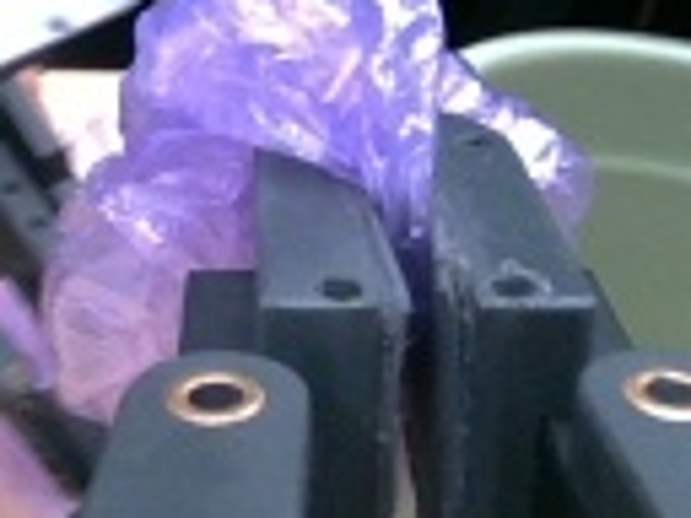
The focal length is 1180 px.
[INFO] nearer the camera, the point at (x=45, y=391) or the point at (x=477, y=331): point at (x=477, y=331)
